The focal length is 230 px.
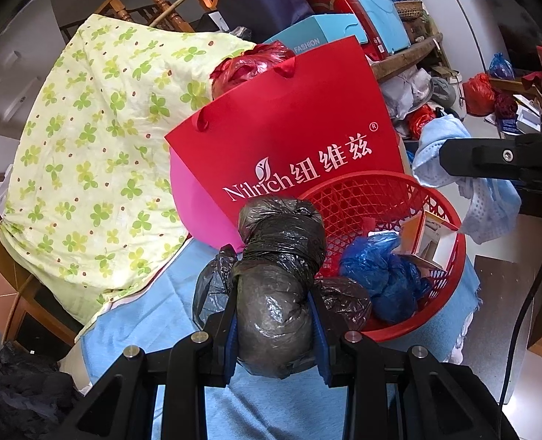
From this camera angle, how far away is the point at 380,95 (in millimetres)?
253

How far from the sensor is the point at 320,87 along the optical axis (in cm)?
24.7

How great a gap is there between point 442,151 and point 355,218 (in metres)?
0.274

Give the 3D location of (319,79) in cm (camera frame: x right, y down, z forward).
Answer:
(5.9, -17.6, 23.9)

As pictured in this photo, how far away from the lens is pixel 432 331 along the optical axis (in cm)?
22.4

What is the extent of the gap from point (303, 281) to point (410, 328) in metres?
0.118

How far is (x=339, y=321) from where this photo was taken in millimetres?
83

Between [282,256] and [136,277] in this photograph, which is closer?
[282,256]

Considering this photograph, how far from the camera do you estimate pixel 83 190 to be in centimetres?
78.4

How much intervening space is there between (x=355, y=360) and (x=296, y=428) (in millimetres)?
267

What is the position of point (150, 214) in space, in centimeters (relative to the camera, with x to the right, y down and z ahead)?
(-53.3, -3.4, 91.0)

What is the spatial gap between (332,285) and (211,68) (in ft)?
2.054

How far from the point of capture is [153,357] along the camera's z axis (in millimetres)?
63

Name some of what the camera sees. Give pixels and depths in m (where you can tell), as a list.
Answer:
- crumpled blue bag (381, 278): 0.191 m
- yellow-green flowered quilt (98, 160): 0.803 m
- blue cloth (272, 419): 0.225 m
- red paper shopping bag (291, 138): 0.292 m
- red mesh basket (453, 278)
- knotted grey-black plastic bag (278, 275): 0.101 m

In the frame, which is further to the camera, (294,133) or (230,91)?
(294,133)

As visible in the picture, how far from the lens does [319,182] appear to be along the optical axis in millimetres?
337

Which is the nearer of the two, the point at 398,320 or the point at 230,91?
the point at 398,320

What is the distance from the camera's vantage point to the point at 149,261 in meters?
0.838
